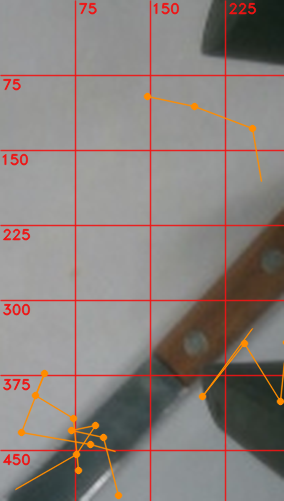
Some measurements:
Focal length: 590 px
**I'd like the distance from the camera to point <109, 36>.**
6.4 inches

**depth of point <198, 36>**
6.2 inches

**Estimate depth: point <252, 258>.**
5.9 inches

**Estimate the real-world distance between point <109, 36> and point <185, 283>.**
2.7 inches

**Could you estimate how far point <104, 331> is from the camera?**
6.1 inches

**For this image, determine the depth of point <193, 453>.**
5.9 inches

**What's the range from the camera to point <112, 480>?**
6.0 inches

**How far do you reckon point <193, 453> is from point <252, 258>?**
2.1 inches

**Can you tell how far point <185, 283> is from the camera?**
6.0 inches

